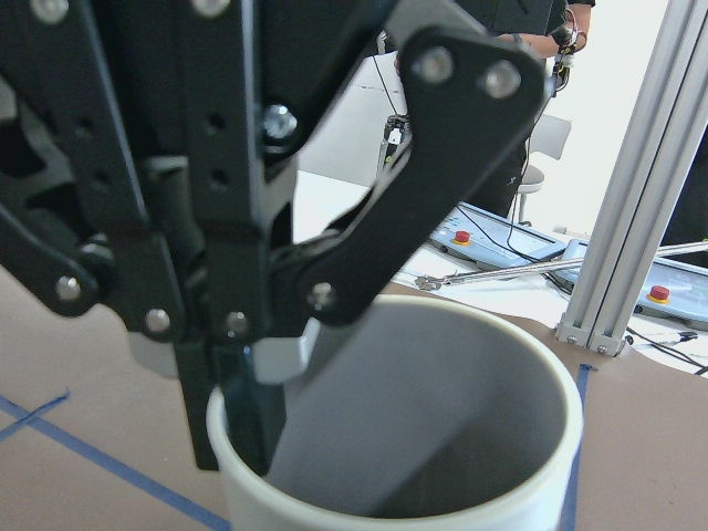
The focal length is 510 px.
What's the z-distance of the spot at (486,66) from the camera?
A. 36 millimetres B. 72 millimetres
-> B
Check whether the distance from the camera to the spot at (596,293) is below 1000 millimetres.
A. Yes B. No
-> A
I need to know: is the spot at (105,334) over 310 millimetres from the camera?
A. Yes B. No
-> A
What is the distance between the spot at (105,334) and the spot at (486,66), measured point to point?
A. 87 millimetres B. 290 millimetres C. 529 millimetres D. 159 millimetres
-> C
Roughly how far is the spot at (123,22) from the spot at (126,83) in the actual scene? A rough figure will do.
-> 10 millimetres.
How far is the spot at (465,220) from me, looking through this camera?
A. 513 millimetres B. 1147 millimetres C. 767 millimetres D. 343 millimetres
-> B
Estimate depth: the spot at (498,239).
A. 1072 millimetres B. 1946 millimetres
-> A
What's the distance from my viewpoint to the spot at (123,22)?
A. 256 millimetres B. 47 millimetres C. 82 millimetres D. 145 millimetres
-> C
